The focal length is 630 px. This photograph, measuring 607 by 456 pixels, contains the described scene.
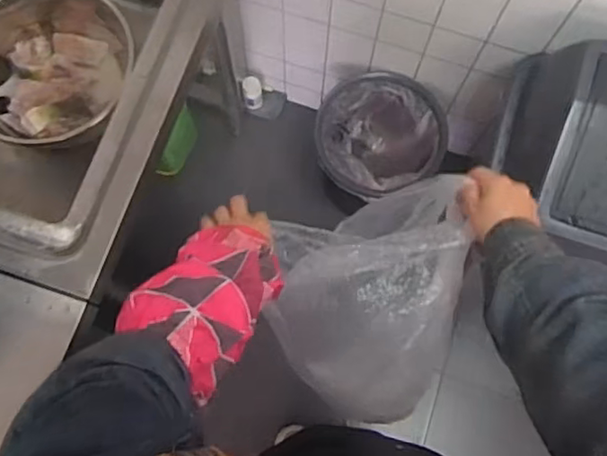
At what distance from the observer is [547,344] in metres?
0.510

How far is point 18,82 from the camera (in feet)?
3.431

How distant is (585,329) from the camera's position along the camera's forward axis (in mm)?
482

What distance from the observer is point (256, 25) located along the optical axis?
1.435m

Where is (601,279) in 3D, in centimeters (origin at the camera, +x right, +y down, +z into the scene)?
(23.7, 4.1, 50.1)

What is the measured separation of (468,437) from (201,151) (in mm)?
1007

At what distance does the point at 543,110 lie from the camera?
1063 mm

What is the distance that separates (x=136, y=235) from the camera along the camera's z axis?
1676 mm

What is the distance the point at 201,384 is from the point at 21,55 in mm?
788

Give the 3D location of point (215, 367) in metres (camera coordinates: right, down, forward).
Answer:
(-0.074, 0.117, 0.528)

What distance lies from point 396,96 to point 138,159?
2.552 ft

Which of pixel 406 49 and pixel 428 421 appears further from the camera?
pixel 428 421

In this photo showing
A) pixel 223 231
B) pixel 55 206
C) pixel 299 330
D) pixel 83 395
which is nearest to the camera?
pixel 83 395

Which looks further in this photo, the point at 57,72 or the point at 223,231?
the point at 57,72

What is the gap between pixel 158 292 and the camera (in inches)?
20.62

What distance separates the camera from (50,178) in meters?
1.006

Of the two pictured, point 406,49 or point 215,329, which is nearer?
point 215,329

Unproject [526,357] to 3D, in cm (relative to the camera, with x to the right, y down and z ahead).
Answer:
(19.0, 11.1, 53.5)

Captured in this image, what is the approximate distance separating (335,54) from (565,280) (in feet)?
3.356

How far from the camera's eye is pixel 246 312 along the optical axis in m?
0.574

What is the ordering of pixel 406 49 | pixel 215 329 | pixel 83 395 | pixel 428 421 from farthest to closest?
pixel 428 421 > pixel 406 49 > pixel 215 329 > pixel 83 395

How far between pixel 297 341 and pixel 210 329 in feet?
0.859

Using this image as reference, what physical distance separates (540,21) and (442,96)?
33.3 cm
